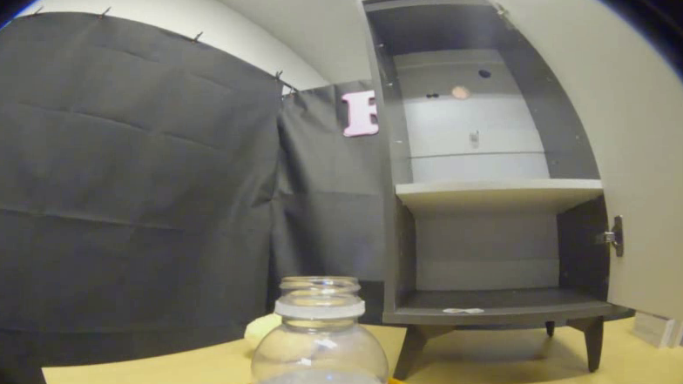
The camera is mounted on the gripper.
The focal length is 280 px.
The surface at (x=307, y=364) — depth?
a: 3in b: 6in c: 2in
a: 3in
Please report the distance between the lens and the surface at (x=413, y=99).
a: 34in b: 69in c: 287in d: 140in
a: 34in
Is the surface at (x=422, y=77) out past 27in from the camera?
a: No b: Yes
b: Yes
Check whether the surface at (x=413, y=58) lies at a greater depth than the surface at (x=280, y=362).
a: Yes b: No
a: Yes
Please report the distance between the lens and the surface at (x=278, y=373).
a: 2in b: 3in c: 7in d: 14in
b: 3in
